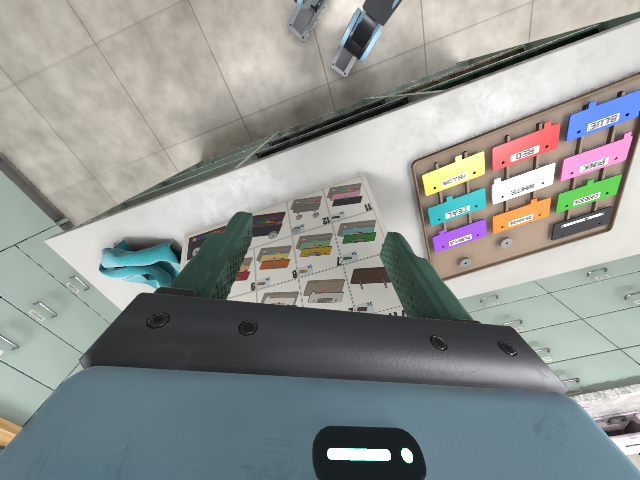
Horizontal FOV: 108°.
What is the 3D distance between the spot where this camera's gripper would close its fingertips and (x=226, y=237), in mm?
61

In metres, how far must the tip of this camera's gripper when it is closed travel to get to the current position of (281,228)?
0.32

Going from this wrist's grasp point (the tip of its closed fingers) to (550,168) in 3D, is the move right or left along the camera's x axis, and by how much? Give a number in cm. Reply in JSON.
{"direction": "right", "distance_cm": 46.7}

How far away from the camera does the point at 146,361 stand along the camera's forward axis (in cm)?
4.6

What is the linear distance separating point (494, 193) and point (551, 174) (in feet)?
0.37

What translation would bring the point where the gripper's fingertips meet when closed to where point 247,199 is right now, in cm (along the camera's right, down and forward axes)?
(-15.5, -8.4, 34.3)

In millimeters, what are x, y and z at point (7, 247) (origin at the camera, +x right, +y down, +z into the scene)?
(-1499, 36, 1108)

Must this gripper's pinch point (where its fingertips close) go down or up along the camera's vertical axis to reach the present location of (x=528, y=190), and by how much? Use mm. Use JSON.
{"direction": "up", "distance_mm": 102}

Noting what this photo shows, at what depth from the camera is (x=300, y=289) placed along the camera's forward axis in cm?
39.0

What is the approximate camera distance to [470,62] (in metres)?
1.00

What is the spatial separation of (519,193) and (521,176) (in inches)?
1.51

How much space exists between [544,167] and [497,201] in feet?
0.33

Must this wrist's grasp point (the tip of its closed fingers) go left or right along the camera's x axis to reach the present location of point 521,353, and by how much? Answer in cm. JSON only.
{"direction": "right", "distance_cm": 5.6}

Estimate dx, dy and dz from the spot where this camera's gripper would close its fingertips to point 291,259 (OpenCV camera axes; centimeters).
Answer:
(-5.2, 3.8, 26.9)

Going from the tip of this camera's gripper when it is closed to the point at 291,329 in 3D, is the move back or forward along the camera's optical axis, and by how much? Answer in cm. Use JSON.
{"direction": "back", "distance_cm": 9.4}

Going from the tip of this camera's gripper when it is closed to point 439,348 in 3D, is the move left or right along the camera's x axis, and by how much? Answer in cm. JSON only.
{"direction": "right", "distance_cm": 3.2}

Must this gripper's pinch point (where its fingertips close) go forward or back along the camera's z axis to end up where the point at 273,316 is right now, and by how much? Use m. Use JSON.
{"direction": "back", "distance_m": 0.092}

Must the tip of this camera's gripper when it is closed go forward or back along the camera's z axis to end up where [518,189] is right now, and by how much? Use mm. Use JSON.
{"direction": "forward", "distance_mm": 336}

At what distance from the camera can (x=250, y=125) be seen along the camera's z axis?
1190mm

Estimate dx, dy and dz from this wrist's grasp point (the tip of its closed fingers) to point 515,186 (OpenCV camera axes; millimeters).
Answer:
(410, -109, 332)
